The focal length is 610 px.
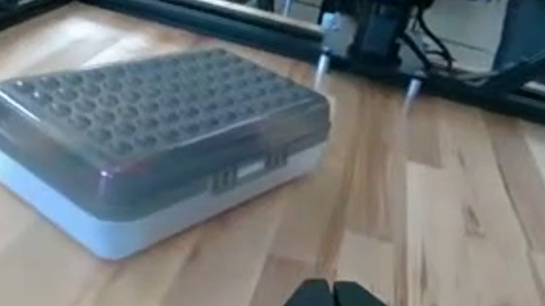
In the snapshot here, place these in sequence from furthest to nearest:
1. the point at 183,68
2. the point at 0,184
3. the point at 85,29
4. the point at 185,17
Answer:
the point at 185,17 → the point at 85,29 → the point at 183,68 → the point at 0,184

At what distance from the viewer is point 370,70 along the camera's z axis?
73.8cm

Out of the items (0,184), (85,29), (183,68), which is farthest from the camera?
(85,29)

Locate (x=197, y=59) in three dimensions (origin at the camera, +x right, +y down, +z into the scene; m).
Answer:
(-0.058, -0.070, 0.478)

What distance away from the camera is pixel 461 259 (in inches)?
16.50

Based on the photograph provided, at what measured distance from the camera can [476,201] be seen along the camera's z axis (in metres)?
0.51

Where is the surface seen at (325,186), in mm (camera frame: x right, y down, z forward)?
(41, 26, 475)

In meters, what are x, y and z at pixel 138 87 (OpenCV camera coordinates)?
(-0.087, -0.042, 0.406)

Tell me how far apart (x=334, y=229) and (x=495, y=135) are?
324 mm

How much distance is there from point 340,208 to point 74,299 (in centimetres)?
20.9

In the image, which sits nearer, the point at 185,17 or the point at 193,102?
the point at 193,102

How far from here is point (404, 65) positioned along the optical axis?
743mm

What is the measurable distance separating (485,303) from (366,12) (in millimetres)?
425

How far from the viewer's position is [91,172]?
32.0 cm

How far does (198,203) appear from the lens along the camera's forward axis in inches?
14.78

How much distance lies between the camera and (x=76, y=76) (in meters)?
0.40

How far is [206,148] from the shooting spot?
0.37m

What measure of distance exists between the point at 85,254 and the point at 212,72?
176mm

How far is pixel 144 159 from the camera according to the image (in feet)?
1.08

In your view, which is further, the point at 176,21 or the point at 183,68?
the point at 176,21

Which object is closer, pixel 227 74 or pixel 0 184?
pixel 0 184

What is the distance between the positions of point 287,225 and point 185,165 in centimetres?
9.4

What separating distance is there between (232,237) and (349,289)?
0.29 meters
